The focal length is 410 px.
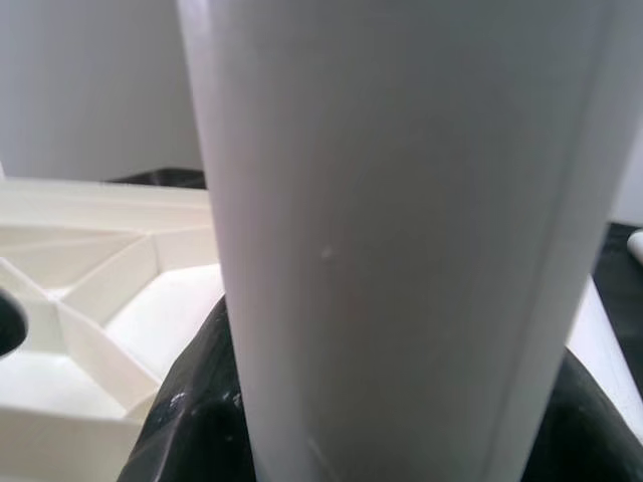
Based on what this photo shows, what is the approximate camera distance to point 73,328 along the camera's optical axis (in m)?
0.213

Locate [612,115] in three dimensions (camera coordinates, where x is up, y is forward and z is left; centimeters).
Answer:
(2.2, 7.5, -5.3)

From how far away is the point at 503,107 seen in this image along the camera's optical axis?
4.4cm

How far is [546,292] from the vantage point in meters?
0.073

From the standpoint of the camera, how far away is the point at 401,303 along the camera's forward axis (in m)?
0.050

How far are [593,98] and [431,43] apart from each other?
3.9 centimetres

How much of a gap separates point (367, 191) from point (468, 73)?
0.052 ft

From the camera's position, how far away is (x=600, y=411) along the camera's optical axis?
62mm

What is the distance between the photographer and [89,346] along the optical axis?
202 mm

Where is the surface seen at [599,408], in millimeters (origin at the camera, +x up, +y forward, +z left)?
(-27, 62, -42)

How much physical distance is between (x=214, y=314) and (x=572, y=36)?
65mm

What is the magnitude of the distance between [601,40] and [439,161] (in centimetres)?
2.5

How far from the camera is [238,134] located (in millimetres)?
50

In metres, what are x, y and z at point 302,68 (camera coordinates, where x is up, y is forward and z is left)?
(0.018, 0.044, 0.002)

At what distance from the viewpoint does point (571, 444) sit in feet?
0.205

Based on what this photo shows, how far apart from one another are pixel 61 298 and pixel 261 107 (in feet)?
0.775

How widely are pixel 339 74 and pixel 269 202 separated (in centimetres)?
1.7

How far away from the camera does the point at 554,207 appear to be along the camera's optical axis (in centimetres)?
5.6
